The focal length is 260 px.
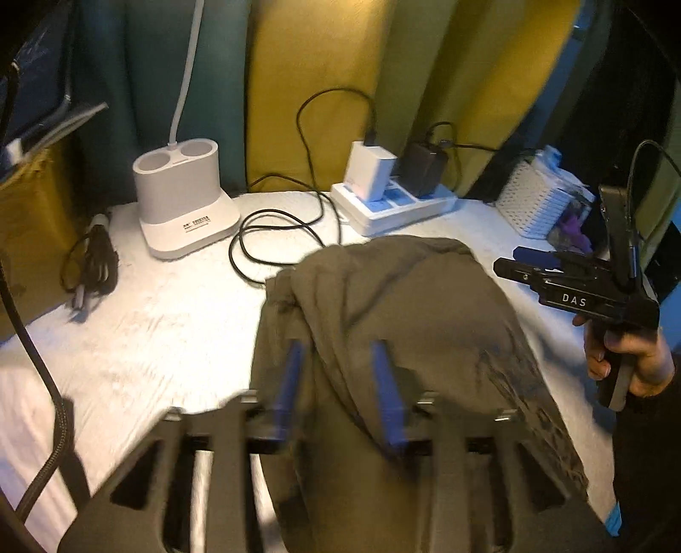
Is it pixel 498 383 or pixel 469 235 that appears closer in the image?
pixel 498 383

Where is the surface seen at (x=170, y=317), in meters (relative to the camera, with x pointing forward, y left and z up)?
(0.170, 0.129, -0.027)

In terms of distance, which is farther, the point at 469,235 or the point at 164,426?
the point at 469,235

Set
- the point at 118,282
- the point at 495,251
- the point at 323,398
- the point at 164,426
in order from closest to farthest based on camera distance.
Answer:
the point at 164,426 < the point at 323,398 < the point at 118,282 < the point at 495,251

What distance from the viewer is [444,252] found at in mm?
245

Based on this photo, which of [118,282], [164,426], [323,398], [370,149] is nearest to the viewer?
[164,426]

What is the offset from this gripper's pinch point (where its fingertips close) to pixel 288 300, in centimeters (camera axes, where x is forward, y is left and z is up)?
(5.2, 3.6, 2.2)

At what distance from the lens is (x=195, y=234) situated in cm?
21.4

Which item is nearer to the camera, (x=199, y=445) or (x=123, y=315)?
(x=199, y=445)

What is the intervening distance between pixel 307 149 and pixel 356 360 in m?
0.227

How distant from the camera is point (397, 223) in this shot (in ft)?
0.974

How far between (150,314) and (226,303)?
0.066 metres

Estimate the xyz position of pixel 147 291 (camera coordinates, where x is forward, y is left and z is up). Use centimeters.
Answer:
(17.7, 16.0, -0.8)

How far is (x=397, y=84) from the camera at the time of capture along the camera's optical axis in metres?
0.221

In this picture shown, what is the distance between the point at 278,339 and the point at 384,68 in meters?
0.269

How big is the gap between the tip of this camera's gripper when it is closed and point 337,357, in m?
0.023

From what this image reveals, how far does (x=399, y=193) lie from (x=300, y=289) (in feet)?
0.669

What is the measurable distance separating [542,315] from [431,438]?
12.25 inches

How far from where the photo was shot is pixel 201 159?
0.662 ft

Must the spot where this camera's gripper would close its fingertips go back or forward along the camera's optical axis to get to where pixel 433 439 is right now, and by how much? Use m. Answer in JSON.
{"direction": "back", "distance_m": 0.070}

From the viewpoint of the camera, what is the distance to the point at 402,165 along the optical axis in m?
0.310

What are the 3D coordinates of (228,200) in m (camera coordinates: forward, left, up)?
(0.255, 0.119, 0.088)

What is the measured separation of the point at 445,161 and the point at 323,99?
0.544 ft

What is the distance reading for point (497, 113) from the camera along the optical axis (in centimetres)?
24.9

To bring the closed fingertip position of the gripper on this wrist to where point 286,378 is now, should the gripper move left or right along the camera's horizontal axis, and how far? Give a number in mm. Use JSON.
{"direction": "left", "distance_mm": 19}

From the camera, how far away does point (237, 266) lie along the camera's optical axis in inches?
8.34

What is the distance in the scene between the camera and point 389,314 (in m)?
0.185
